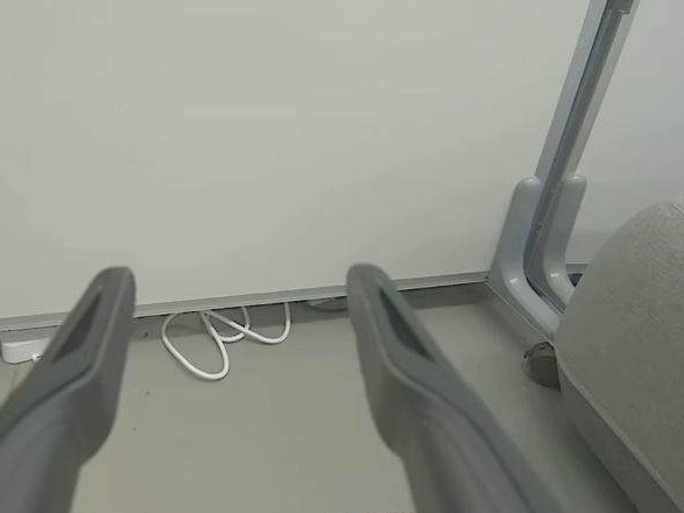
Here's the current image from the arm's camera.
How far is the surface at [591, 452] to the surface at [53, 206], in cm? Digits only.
72.4
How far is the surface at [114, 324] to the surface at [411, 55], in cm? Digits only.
66.6
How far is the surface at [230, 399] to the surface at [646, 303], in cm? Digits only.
48.3
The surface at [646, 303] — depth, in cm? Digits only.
59.1
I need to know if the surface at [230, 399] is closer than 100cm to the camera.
Yes.
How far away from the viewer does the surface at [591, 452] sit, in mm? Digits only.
754
